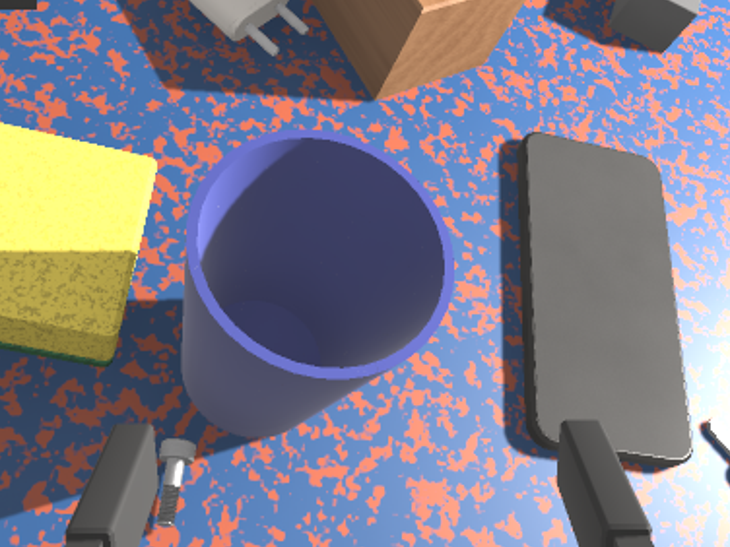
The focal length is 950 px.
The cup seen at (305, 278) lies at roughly 33.1 cm from the camera.
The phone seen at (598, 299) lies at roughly 38.8 cm from the camera.
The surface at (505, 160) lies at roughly 41.6 cm from the camera.
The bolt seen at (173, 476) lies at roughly 30.8 cm from the camera.
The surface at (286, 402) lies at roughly 27.1 cm from the camera.
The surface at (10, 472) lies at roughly 30.2 cm from the camera.
